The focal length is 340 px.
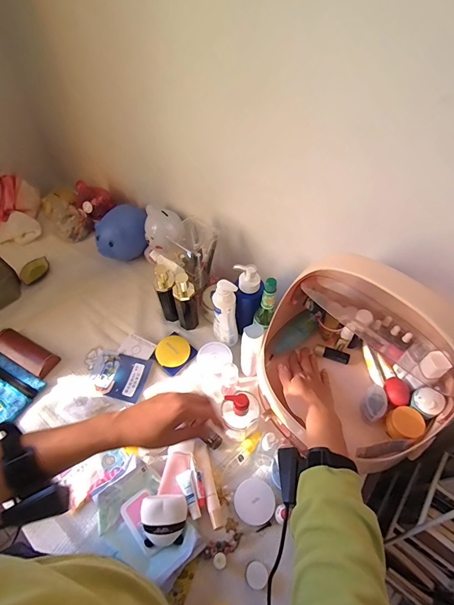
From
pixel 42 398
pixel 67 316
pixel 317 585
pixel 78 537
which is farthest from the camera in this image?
pixel 67 316

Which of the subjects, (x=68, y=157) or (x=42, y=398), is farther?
(x=68, y=157)

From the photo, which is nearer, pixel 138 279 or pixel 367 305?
pixel 367 305

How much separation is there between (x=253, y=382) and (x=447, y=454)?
0.444m

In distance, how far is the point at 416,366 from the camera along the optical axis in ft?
1.781

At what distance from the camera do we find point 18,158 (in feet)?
3.358

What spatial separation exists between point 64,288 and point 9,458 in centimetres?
58.8

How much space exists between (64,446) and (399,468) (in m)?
0.904

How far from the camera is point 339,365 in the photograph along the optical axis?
62.1cm

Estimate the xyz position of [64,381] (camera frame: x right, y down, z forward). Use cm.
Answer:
(-36.0, 17.5, 74.2)

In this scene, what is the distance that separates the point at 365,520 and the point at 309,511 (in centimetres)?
5.8

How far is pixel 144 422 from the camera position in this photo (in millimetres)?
413

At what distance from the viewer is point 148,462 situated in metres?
0.644

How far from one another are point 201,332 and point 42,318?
400mm

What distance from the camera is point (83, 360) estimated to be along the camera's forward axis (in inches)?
30.33

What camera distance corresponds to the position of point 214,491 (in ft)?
1.955

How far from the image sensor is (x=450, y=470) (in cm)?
68.9

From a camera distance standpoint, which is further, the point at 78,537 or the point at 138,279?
the point at 138,279

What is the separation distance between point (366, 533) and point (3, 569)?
1.080ft

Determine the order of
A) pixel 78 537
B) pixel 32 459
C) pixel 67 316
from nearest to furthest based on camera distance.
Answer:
pixel 32 459, pixel 78 537, pixel 67 316

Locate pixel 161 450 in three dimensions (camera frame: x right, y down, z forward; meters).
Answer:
(-0.129, 0.290, 0.657)

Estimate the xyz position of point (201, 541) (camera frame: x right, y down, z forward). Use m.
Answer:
(-0.042, 0.399, 0.561)

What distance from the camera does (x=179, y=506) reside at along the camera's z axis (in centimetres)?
57.1
